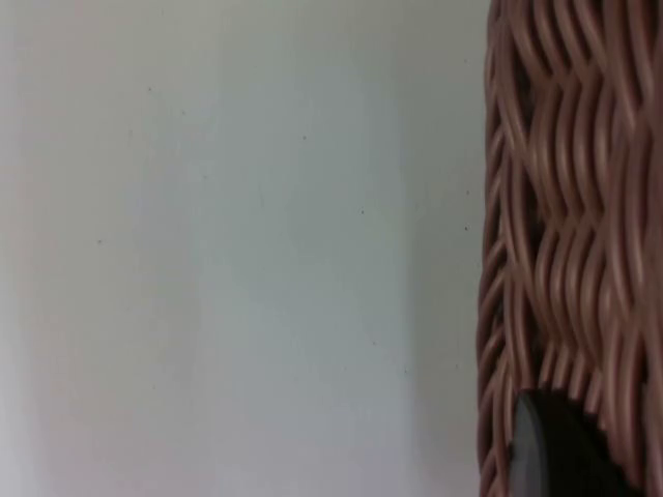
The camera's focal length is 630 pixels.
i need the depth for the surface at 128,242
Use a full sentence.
The z-distance from the camera to the surface at 128,242 is 23.7 cm.

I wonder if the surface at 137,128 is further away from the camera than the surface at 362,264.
Nope

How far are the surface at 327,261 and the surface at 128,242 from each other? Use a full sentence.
Taking depth into account, the surface at 327,261 and the surface at 128,242 are 8.1 cm apart.

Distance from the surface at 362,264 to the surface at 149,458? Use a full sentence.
A straight line from the surface at 149,458 to the surface at 362,264 would be 11.6 cm long.

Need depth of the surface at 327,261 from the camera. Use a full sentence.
The picture puts the surface at 327,261 at a depth of 27.1 cm.

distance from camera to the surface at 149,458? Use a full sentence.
The surface at 149,458 appears at a camera distance of 24.5 cm.

